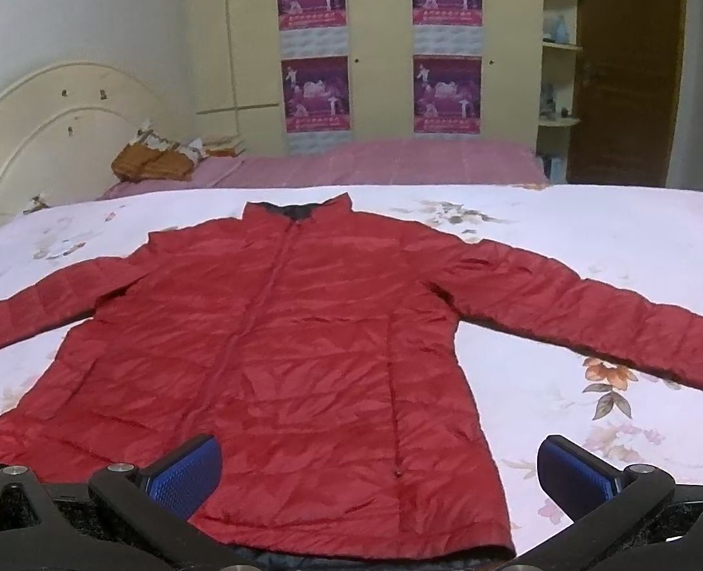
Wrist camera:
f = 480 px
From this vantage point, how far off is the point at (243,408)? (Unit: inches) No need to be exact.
15 inches.

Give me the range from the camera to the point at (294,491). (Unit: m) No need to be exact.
0.30 meters.

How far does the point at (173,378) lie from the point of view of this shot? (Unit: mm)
420 millimeters.

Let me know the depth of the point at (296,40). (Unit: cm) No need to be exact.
246 centimeters.

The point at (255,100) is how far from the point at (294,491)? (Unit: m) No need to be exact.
2.71 meters.

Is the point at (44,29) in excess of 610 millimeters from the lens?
Yes.

